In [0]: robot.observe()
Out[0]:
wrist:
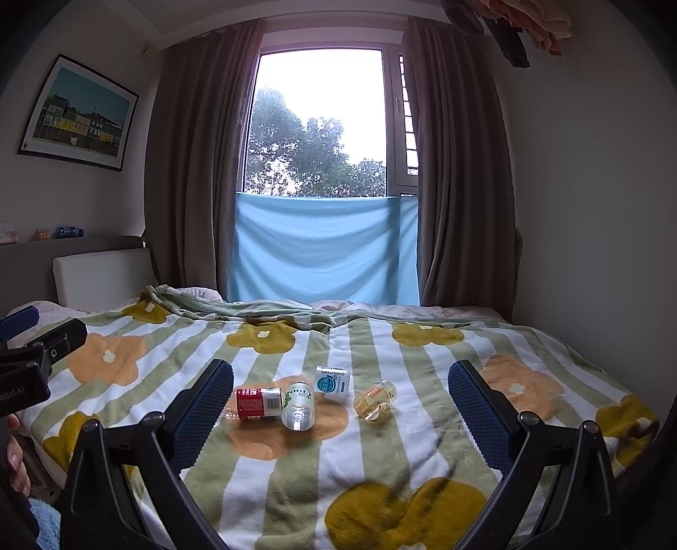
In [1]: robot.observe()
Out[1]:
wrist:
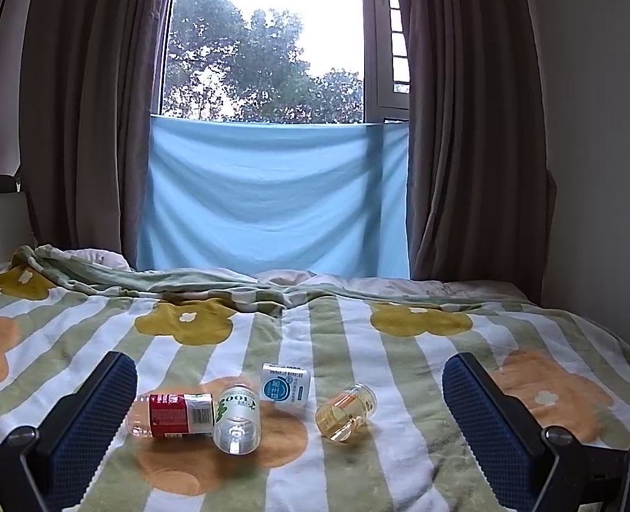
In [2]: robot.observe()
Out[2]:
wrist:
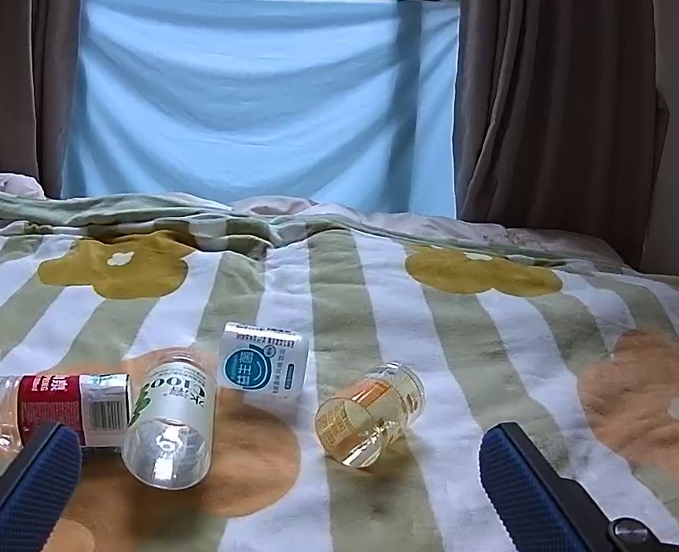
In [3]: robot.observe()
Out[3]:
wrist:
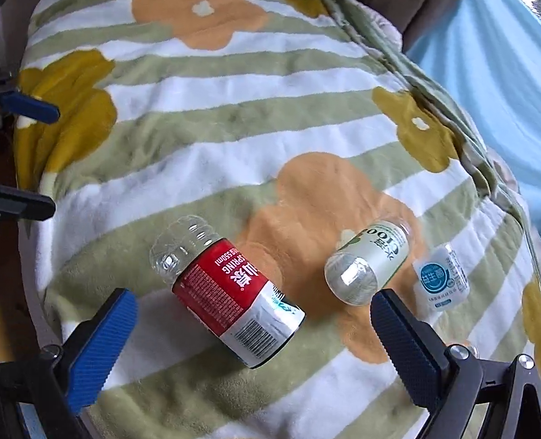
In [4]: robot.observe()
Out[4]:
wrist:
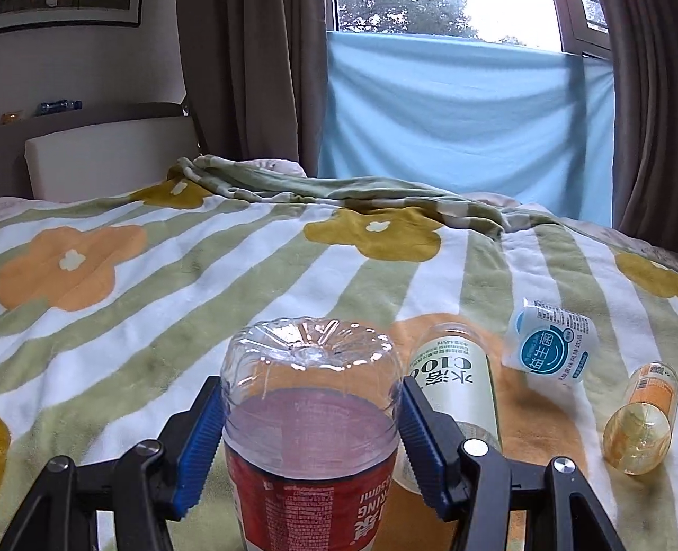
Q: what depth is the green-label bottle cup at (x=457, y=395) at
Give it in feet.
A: 0.5
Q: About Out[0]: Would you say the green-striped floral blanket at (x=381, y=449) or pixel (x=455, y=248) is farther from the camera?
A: pixel (x=455, y=248)
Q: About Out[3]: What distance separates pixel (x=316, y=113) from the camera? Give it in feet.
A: 1.5
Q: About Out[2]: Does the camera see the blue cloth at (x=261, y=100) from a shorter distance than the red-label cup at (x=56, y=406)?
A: nope
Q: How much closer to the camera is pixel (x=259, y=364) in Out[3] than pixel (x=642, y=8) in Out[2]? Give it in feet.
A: 2.5
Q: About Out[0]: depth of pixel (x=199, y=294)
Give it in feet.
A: 3.5
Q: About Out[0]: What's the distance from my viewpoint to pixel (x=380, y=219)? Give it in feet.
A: 4.6
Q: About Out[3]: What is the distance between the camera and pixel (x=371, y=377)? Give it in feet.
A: 0.8
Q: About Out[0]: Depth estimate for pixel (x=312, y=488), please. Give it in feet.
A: 1.0
